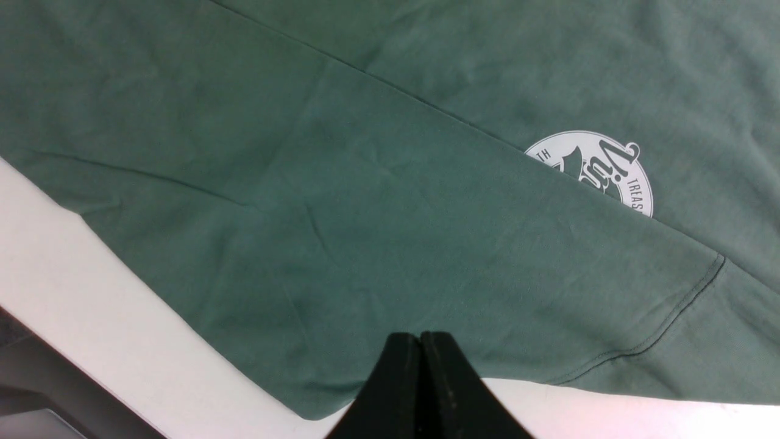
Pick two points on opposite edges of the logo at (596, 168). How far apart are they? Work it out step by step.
Actual span ≈ 3.1 cm
Edges: (588, 185), (611, 139)
Span in pixels = √((611 − 588)² + (185 − 139)²) = 51 px
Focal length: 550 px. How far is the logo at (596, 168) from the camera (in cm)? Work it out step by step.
Distance from the camera = focal length × actual span / span in pixels = 550 × 3.1 / 51 = 33.4 cm
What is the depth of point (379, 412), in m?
0.083
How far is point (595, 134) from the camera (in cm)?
32.6
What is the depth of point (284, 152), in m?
0.327
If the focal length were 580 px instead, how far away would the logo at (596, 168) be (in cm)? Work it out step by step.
Distance from the camera = focal length × actual span / span in pixels = 580 × 3.1 / 51 = 35.3 cm
